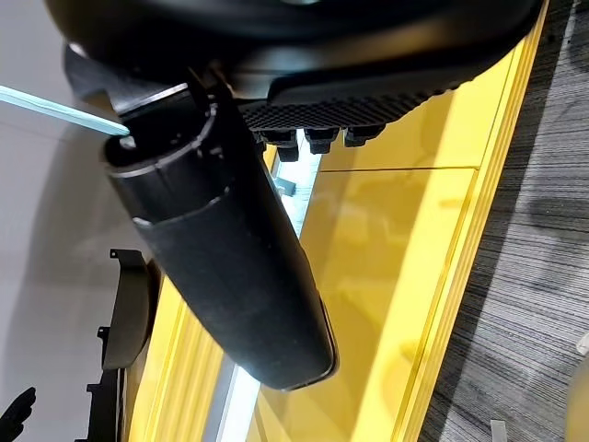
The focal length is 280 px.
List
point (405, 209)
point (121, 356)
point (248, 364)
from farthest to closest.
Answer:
point (405, 209)
point (121, 356)
point (248, 364)

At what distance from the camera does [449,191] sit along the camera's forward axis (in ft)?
1.500

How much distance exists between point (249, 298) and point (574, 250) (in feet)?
2.000

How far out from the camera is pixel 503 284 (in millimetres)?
523

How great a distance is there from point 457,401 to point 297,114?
67.6 cm

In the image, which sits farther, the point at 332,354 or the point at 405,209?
the point at 405,209

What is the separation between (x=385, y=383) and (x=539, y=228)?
38.9cm

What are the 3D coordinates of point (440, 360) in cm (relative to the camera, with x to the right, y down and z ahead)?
(23.4, 20.9, 44.2)

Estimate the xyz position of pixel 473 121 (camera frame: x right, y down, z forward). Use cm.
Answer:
(29.2, -17.5, 45.2)

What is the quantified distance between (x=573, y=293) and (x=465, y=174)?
260mm

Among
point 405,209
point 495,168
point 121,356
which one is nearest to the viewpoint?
point 121,356

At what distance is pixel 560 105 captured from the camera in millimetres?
513

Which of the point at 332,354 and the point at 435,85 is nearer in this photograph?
the point at 435,85

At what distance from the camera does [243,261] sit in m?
0.062

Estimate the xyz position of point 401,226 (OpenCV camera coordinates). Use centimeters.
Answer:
(20.0, -0.6, 51.4)

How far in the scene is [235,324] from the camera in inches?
2.85

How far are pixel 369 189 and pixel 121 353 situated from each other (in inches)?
20.28

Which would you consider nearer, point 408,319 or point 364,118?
point 364,118

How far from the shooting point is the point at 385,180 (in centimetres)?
57.1

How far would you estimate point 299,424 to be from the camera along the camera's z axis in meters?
0.621

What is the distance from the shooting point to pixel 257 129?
79 mm

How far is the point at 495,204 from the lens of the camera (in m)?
0.565

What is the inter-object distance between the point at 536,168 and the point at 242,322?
26.25 inches
